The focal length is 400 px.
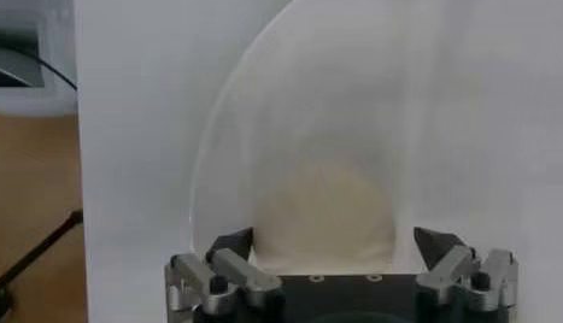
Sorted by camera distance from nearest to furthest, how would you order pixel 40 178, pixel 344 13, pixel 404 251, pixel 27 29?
pixel 344 13, pixel 404 251, pixel 27 29, pixel 40 178

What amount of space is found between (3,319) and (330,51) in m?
1.18

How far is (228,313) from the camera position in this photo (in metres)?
0.15

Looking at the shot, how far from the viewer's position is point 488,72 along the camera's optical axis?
222mm

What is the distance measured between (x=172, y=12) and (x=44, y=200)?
94.0cm

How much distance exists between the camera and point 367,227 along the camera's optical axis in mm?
254

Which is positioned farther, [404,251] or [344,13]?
[404,251]

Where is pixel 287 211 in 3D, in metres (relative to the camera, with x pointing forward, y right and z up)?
(0.254, 0.005, -0.031)

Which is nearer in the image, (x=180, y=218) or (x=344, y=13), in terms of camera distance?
(x=344, y=13)

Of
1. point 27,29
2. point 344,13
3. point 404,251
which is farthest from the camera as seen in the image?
point 27,29

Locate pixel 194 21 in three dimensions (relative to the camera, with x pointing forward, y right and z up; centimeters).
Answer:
(23.7, -5.1, 8.3)

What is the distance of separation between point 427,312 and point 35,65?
82.5 cm

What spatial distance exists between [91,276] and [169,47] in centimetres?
14.7

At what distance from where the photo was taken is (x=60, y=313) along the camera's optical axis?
1.05 m

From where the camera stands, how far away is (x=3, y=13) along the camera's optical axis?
74.0 centimetres

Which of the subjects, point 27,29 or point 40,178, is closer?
point 27,29

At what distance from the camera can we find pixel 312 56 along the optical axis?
0.22 m

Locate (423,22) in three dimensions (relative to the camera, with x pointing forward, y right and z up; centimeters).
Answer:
(21.7, 8.1, 7.9)

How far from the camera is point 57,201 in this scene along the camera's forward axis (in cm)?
100.7

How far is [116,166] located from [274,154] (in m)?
0.10

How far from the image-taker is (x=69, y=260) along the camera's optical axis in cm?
102.8

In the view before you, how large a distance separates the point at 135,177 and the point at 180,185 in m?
0.03

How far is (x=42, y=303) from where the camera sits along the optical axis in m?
1.05
